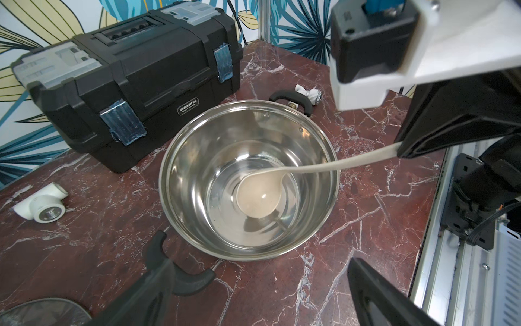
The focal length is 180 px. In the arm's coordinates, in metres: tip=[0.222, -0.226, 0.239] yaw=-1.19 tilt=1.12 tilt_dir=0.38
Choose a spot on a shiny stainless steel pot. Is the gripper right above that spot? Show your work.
Shiny stainless steel pot: pixel (245, 136)
Going straight down, the gripper lands at: (258, 296)
Offset right in the picture: about -0.029 m
Offset up in the picture: about 0.253 m
Picture right, in the arm's axes = (cos(yaw), sin(yaw)) = (cos(-1.19), sin(-1.19)) = (0.372, -0.928)
Picture up, in the arm's axes = (-sin(yaw), cos(yaw)) = (0.928, 0.372)
Move = offset right * picture right + offset up * picture up = -0.029 * (0.372, -0.928) + 0.253 * (0.928, 0.372) = (0.224, 0.121) m
Target = tip + move = (0.222, -0.226) + (0.224, 0.121) = (0.446, -0.105) m
Distance to move = sqrt(0.224^2 + 0.121^2) = 0.255 m
Lined up (within 0.02 m)? 0.255 >= 0.02, so no
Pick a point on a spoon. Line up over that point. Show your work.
Spoon: pixel (259, 189)
Going straight down, the gripper lands at: (258, 296)
Offset right in the picture: about 0.001 m
Offset up in the picture: about 0.137 m
Picture right, in the arm's axes = (cos(yaw), sin(yaw)) = (cos(-1.19), sin(-1.19)) = (0.372, -0.928)
Picture up, in the arm's axes = (-sin(yaw), cos(yaw)) = (0.928, 0.372)
Move = offset right * picture right + offset up * picture up = 0.001 * (0.372, -0.928) + 0.137 * (0.928, 0.372) = (0.128, 0.050) m
Target = tip + move = (0.222, -0.226) + (0.128, 0.050) = (0.350, -0.176) m
Distance to move = sqrt(0.128^2 + 0.050^2) = 0.137 m
Lined up before the move (within 0.02 m)? 0.137 >= 0.02, so no
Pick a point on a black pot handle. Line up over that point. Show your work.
Black pot handle: pixel (285, 94)
Going straight down, the gripper lands at: (258, 296)
Offset right in the picture: about 0.049 m
Offset up in the picture: about 0.295 m
Picture right, in the arm's axes = (cos(yaw), sin(yaw)) = (cos(-1.19), sin(-1.19)) = (0.372, -0.928)
Picture up, in the arm's axes = (-sin(yaw), cos(yaw)) = (0.928, 0.372)
Move = offset right * picture right + offset up * picture up = 0.049 * (0.372, -0.928) + 0.295 * (0.928, 0.372) = (0.292, 0.064) m
Target = tip + move = (0.222, -0.226) + (0.292, 0.064) = (0.514, -0.162) m
Distance to move = sqrt(0.292^2 + 0.064^2) = 0.299 m
Lined up before the move (within 0.02 m)? 0.299 >= 0.02, so no
